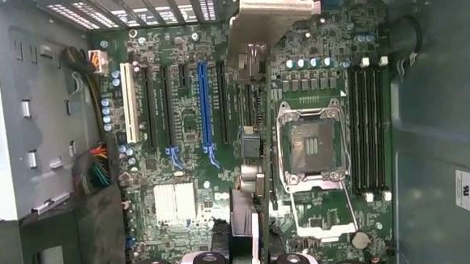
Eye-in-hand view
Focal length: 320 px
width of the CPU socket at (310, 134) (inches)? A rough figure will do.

3 in

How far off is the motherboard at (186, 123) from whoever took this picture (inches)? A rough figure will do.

14 in

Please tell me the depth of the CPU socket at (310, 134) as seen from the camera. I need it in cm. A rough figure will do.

36 cm

